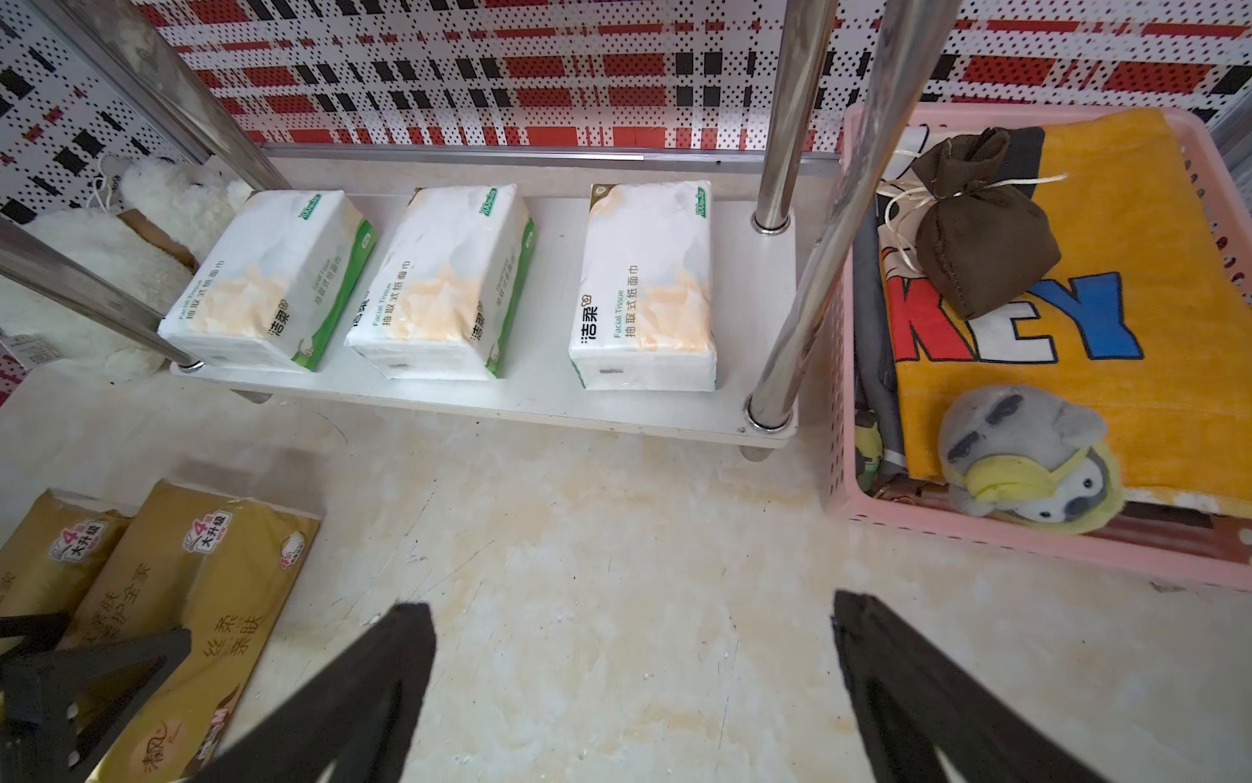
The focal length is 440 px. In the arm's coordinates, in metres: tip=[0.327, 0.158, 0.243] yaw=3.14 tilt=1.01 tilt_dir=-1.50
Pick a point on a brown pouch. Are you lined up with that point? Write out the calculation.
Brown pouch: at (983, 231)
Where the gripper would land if it went straight down: (671, 658)
Offset right in the image ≈ 0.214 m
Offset up in the image ≈ 0.222 m
Image right, in the arm's axes = (cos(yaw), sin(yaw)) = (cos(3.14), sin(3.14)) = (-1.000, 0.002)
Image up, in the arm's axes = (-sin(yaw), cos(yaw)) = (-0.002, -1.000)
Move = offset right × image right + offset up × image up = 0.214 × (-1.000, 0.002) + 0.222 × (-0.002, -1.000) = (-0.214, -0.222) m
Target = tip + move = (0.327, 0.158) + (-0.214, -0.222) = (0.113, -0.064) m
Length of the move = √((-0.214)² + (-0.222)²) = 0.308 m
Lined up (within 0.02 m)? 0.308 ≥ 0.02, so no
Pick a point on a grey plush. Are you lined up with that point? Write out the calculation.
Grey plush: at (1022, 446)
Where the gripper would land if it went straight down: (671, 658)
Offset right in the image ≈ 0.181 m
Offset up in the image ≈ 0.083 m
Image right, in the arm's axes = (cos(yaw), sin(yaw)) = (cos(3.14), sin(3.14)) = (-1.000, 0.002)
Image up, in the arm's axes = (-sin(yaw), cos(yaw)) = (-0.002, -1.000)
Move = offset right × image right + offset up × image up = 0.181 × (-1.000, 0.002) + 0.083 × (-0.002, -1.000) = (-0.181, -0.083) m
Target = tip + move = (0.327, 0.158) + (-0.181, -0.083) = (0.146, 0.075) m
Length of the move = √((-0.181)² + (-0.083)²) = 0.199 m
Lined up (within 0.02 m)? 0.199 ≥ 0.02, so no
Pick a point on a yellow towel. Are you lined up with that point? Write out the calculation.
Yellow towel: at (1117, 406)
Where the gripper would land if it went straight down: (671, 658)
Offset right in the image ≈ 0.269 m
Offset up in the image ≈ 0.119 m
Image right, in the arm's axes = (cos(yaw), sin(yaw)) = (cos(3.14), sin(3.14)) = (-1.000, 0.002)
Image up, in the arm's axes = (-sin(yaw), cos(yaw)) = (-0.002, -1.000)
Move = offset right × image right + offset up × image up = 0.269 × (-1.000, 0.002) + 0.119 × (-0.002, -1.000) = (-0.269, -0.118) m
Target = tip + move = (0.327, 0.158) + (-0.269, -0.118) = (0.058, 0.040) m
Length of the move = √((-0.269)² + (-0.118)²) = 0.294 m
Lined up (within 0.02 m)? 0.294 ≥ 0.02, so no
